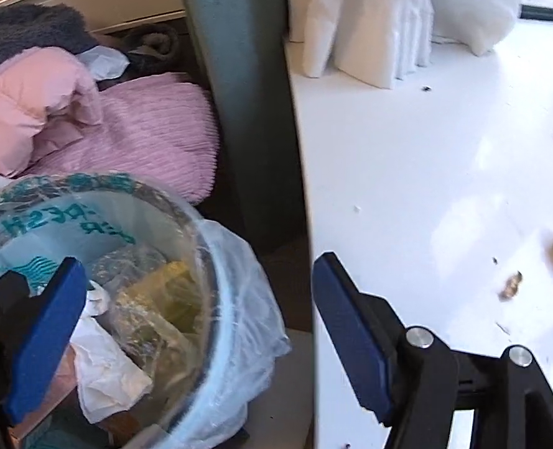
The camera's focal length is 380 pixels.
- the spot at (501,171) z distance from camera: 380 millimetres.
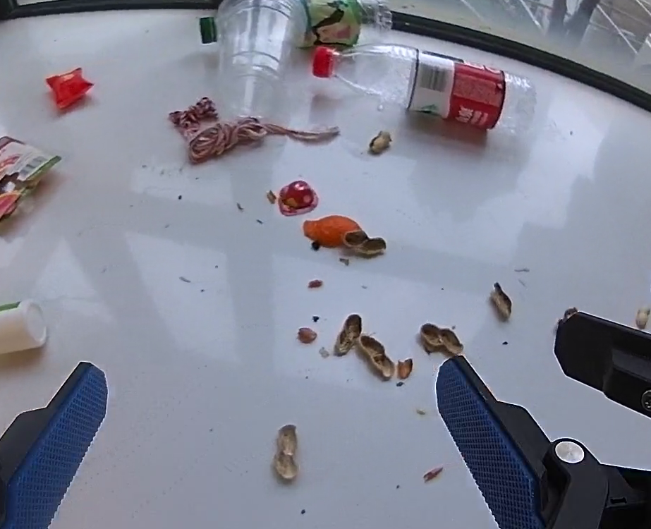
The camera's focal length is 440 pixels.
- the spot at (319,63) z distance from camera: 387 millimetres.
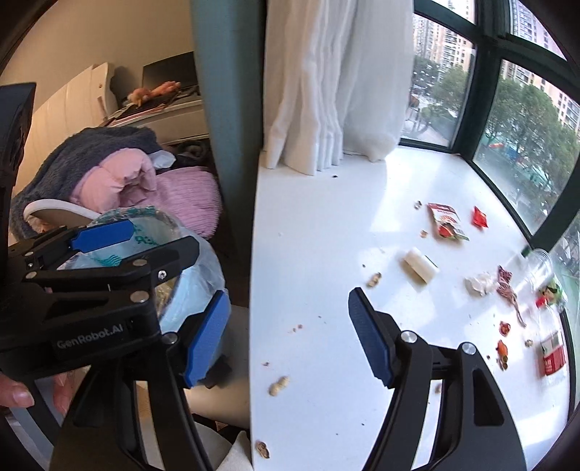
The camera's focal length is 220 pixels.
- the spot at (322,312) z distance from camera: 298 millimetres.
